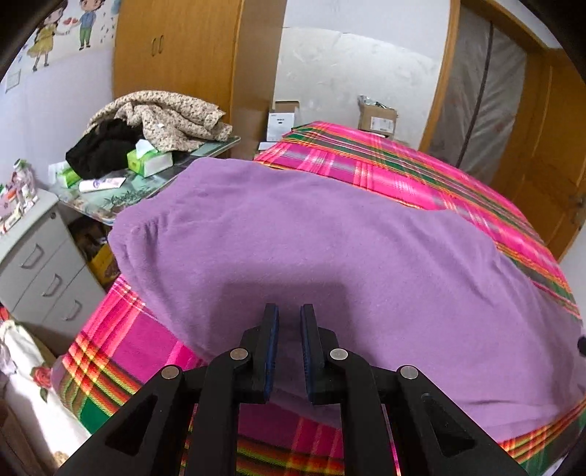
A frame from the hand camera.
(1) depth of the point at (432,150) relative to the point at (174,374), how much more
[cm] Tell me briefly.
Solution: Around 127.5cm, I think.
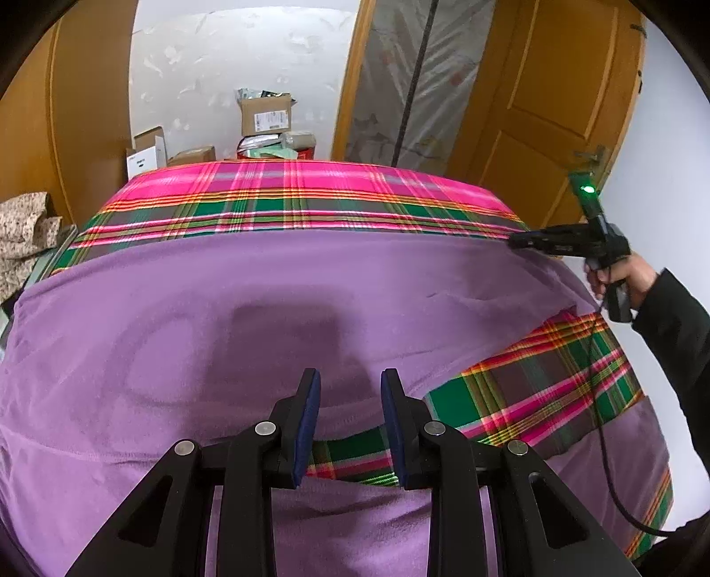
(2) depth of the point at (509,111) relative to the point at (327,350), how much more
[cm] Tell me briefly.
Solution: Around 76.2cm, I think.
